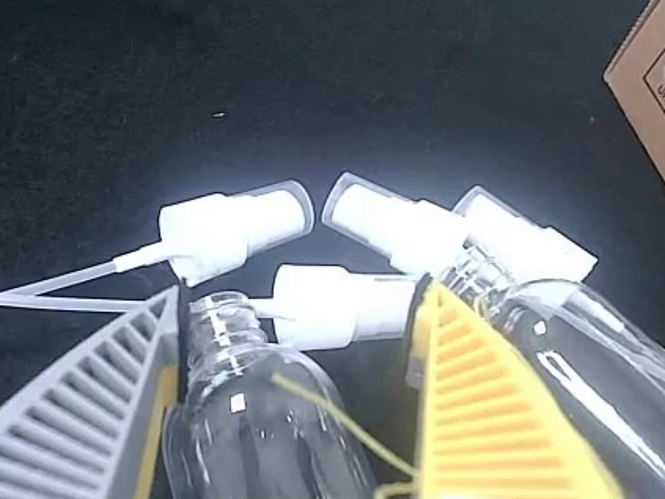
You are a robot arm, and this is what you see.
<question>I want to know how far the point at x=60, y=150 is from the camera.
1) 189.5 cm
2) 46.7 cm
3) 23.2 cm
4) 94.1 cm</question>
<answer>3</answer>
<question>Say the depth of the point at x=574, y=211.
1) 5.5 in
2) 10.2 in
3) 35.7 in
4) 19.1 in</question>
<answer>2</answer>
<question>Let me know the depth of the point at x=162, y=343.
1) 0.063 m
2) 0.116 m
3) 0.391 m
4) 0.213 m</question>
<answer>2</answer>
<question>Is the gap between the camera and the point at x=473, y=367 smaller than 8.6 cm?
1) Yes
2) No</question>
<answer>2</answer>
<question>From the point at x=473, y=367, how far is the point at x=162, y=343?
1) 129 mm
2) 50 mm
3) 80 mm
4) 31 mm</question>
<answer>2</answer>
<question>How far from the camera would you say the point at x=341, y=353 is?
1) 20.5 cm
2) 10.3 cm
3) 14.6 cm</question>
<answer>1</answer>
